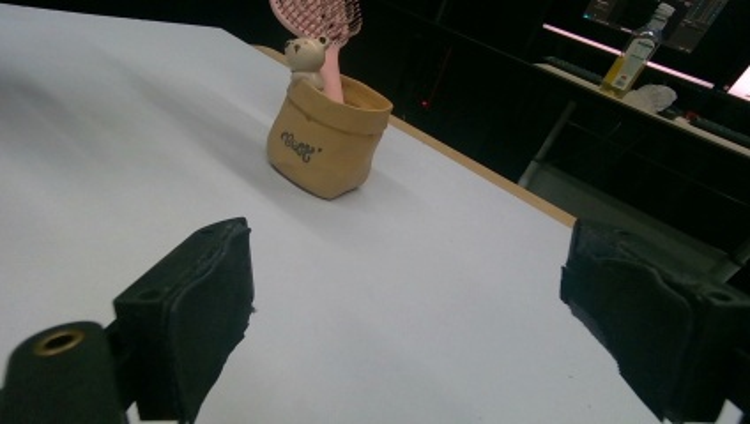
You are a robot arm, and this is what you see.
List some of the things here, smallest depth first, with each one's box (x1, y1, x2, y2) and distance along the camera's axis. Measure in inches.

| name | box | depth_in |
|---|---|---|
| small beige bear figurine | [285, 35, 329, 90] | 10.3 |
| tan fabric storage pot | [267, 76, 393, 200] | 10.8 |
| clear bottle | [600, 4, 676, 97] | 41.4 |
| crumpled white plastic | [623, 85, 677, 113] | 42.1 |

